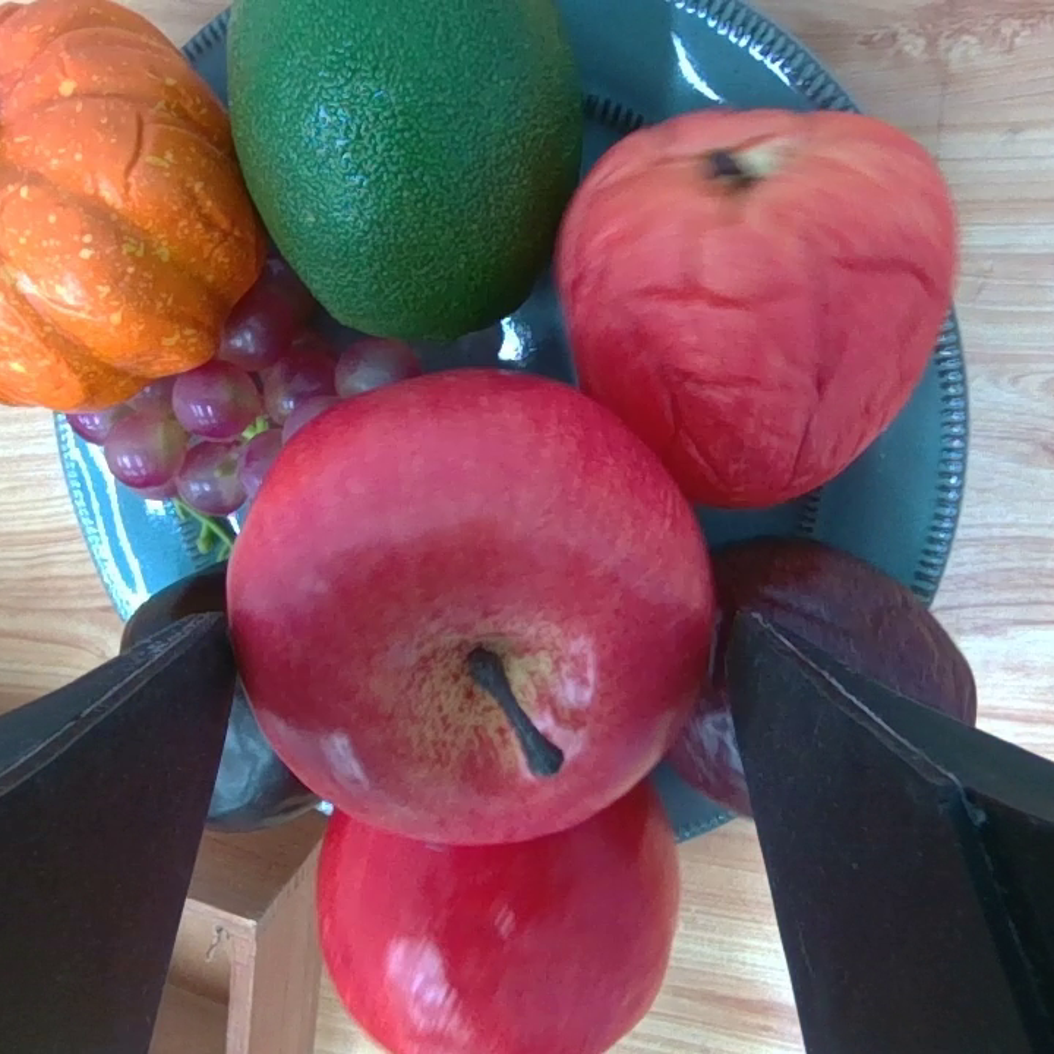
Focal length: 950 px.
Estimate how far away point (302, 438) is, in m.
0.144
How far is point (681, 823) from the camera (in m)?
0.231
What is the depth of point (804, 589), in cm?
16.9
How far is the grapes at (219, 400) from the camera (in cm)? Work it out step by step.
Physical span ≈ 1.8 cm
Opposite edges: (177, 418), (255, 385)
Apparent span = √((255 - 177)² + (418 - 385)²) = 85 px
Distance from the camera = focal length · physical span / apparent span = 950 · 1.8 / 85 = 20.1 cm
